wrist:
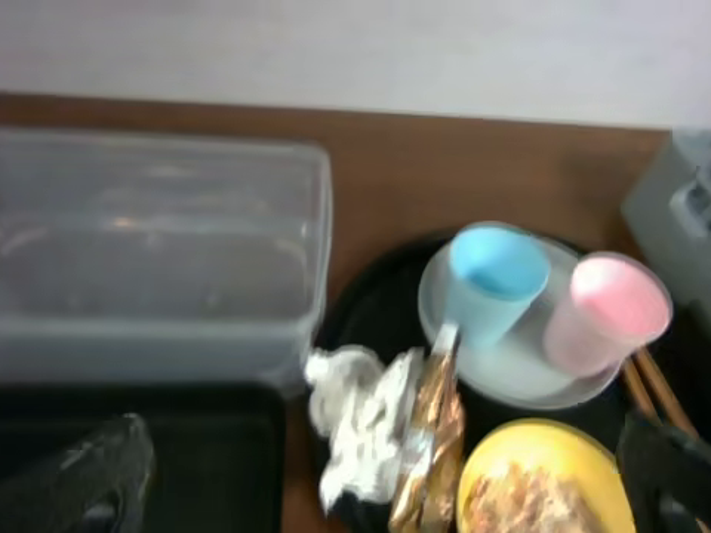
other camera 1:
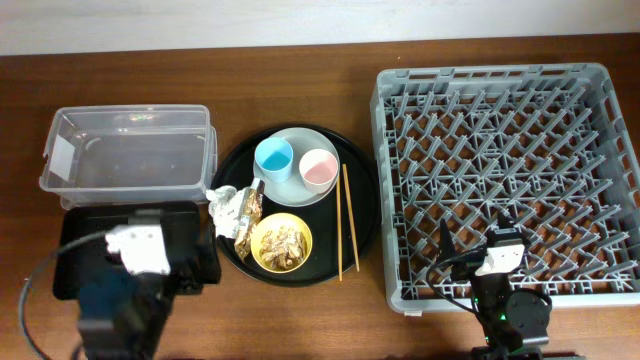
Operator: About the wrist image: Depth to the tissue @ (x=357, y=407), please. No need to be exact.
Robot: 328 mm.
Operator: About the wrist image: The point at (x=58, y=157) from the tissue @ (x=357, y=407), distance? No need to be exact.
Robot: 334 mm.
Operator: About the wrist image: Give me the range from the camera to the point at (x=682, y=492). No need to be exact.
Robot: 72 mm.
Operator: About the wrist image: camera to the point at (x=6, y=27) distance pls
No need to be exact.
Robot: 572 mm.
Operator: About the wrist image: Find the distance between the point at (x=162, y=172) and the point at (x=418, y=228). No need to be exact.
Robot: 254 mm.
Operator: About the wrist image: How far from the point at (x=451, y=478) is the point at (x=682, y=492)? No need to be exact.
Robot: 268 mm.
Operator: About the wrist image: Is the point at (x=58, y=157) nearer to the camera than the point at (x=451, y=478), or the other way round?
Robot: The point at (x=451, y=478).
